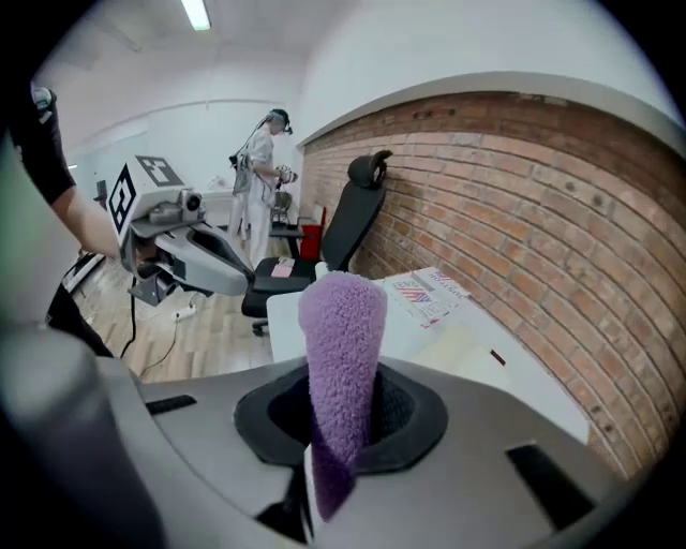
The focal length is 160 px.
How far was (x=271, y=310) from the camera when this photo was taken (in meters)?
0.325

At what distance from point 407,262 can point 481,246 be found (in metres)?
0.339

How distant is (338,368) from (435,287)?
47.2 cm

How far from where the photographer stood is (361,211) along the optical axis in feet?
2.126

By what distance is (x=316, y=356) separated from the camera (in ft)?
0.220

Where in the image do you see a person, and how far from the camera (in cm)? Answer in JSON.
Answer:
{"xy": [264, 161], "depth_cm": 108.6}

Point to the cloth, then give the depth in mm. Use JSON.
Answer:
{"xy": [344, 358], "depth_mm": 64}

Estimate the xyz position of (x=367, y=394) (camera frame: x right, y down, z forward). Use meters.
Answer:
(0.010, 0.054, 0.063)

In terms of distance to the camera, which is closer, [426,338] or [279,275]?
[426,338]

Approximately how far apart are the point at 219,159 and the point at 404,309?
320.2 cm

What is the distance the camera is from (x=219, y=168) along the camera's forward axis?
1916 mm

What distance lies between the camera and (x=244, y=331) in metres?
1.058

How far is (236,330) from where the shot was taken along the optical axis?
1.047 metres

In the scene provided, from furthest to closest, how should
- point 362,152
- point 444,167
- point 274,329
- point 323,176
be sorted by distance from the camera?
1. point 323,176
2. point 362,152
3. point 444,167
4. point 274,329

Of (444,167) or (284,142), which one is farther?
(284,142)

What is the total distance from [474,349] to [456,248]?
0.411 metres

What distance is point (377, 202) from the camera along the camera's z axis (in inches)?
21.43

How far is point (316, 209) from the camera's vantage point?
1779mm

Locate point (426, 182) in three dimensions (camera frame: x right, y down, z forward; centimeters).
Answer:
(33.6, -37.8, 58.2)
